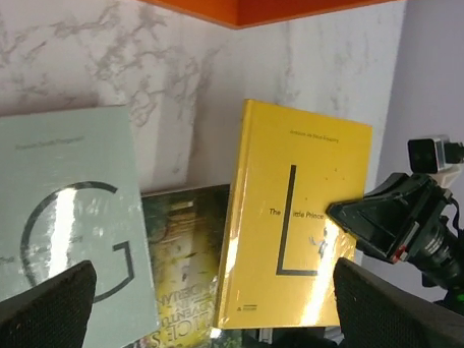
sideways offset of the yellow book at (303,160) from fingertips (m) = right by 0.090
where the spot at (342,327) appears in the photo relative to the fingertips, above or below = below
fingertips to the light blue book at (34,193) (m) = 0.200
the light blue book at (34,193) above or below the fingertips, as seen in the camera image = above
